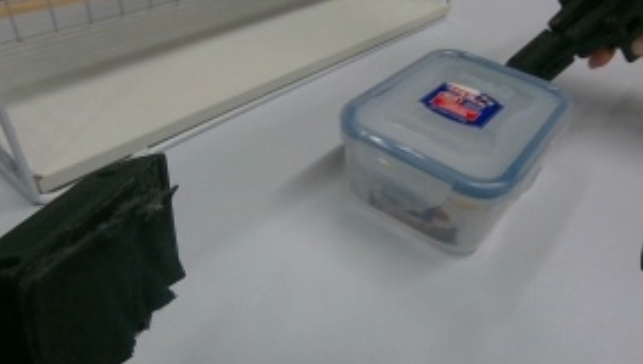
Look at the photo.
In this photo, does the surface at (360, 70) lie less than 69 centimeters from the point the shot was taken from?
Yes.
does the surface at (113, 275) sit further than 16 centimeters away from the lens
No.
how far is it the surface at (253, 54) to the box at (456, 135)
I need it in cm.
19.1 centimeters.
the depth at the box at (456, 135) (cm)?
22.9 centimeters.
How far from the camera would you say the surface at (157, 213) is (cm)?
8.6 centimeters.
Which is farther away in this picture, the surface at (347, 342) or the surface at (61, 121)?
The surface at (61, 121).
